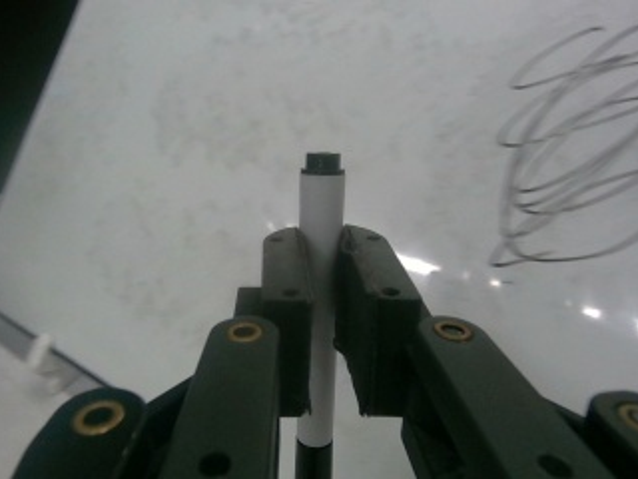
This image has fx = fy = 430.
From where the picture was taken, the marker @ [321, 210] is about 9.3 centimeters away.
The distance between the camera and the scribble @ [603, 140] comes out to 15.8 centimeters.
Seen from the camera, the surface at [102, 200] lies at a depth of 25.5 centimeters.
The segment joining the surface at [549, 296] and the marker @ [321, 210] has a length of 10.1 centimeters.
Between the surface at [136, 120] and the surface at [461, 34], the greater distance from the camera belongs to the surface at [136, 120].
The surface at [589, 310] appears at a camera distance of 14.8 centimeters.
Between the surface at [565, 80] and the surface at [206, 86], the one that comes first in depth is the surface at [565, 80].
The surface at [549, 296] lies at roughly 15.3 centimeters from the camera.
